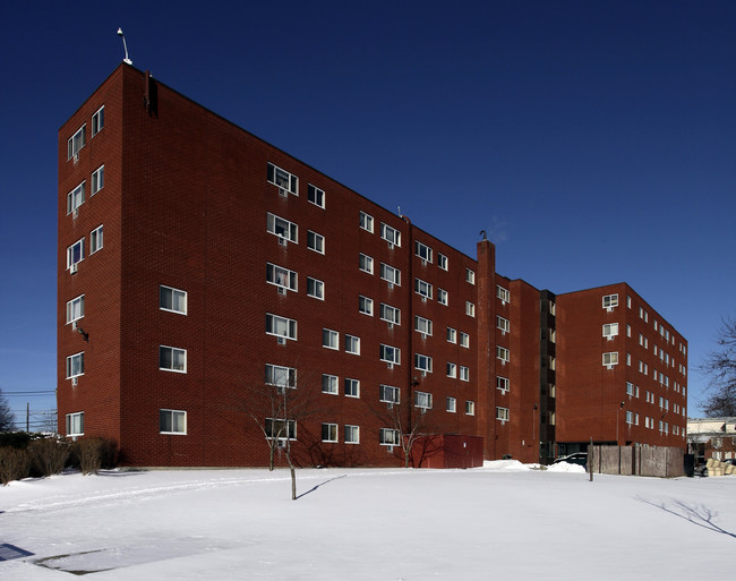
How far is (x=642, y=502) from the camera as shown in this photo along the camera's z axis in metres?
24.4

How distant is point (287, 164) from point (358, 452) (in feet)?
59.4

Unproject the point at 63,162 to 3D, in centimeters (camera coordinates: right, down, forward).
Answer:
(-1581, -665, 3597)

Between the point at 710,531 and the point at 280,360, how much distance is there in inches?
962

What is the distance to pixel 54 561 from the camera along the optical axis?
1172 cm

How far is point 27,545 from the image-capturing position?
43.0 feet

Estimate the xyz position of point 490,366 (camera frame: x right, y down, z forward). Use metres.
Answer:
(10.74, 6.63, 60.50)

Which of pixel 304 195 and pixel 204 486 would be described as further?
pixel 304 195

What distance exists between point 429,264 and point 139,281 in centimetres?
2821

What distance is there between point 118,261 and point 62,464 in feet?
30.0

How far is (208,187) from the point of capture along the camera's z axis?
114ft

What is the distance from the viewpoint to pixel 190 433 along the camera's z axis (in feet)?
103

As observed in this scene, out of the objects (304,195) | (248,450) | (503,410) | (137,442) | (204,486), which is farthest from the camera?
(503,410)

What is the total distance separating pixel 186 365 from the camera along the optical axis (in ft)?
105

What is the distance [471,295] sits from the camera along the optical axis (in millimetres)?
60312

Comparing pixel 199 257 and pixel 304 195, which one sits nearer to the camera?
pixel 199 257

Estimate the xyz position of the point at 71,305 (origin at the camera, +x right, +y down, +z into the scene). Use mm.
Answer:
(-14232, 708, 33250)

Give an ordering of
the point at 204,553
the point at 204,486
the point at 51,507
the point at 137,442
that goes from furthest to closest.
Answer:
the point at 137,442 > the point at 204,486 > the point at 51,507 > the point at 204,553

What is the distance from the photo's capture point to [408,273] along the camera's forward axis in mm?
51281

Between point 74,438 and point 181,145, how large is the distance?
1451 centimetres

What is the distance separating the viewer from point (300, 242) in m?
40.5

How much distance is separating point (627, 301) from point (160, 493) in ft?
215

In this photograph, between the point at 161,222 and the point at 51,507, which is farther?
the point at 161,222
